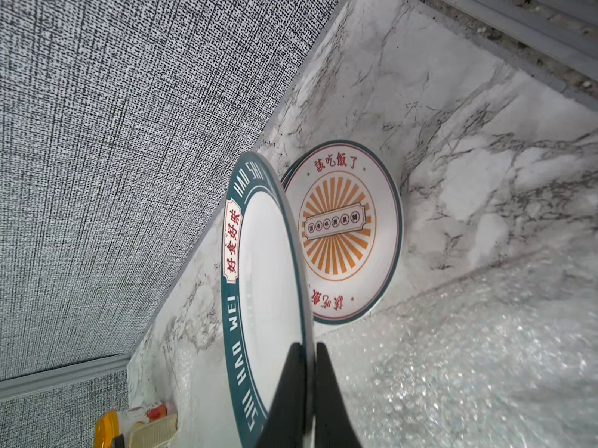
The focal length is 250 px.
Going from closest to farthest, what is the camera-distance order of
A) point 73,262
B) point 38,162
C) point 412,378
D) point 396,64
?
point 412,378, point 396,64, point 38,162, point 73,262

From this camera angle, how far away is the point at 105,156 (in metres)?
0.391

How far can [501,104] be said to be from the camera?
0.604 ft

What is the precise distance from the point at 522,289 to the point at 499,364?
0.173 ft

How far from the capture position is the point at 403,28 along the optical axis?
0.250 metres

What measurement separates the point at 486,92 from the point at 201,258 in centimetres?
51.9

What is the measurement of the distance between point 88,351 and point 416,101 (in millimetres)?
1061

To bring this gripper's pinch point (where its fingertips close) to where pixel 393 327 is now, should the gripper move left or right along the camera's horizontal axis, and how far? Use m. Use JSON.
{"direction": "right", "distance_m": 0.083}

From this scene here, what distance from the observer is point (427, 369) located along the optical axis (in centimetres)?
20.7

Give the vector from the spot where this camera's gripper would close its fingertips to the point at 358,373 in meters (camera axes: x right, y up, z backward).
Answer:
(0.055, -0.092, -0.157)

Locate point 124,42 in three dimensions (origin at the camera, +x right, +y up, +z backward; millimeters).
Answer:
(-205, 199, -300)

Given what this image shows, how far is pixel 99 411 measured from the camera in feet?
2.648

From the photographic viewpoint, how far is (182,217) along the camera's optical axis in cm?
53.3

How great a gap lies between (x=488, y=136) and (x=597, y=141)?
0.059 metres

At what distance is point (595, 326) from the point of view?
0.469 ft

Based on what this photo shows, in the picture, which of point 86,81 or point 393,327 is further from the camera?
point 86,81

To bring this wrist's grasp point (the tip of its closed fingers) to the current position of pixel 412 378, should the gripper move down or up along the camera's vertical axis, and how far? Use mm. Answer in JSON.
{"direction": "down", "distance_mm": 76}

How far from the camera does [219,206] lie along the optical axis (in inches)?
20.74

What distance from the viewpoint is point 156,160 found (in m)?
0.423

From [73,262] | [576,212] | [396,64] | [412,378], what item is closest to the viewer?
[576,212]

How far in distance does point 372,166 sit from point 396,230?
6.3cm

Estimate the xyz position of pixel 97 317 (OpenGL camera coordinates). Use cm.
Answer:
(-52.5, -22.7, -68.7)

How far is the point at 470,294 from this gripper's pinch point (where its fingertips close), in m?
0.158

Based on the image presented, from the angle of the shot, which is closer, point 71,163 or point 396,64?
point 396,64

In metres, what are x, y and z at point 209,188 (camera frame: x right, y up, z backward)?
(-0.174, 0.065, -0.498)

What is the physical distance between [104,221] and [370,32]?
1.703 ft

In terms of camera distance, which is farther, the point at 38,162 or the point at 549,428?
the point at 38,162
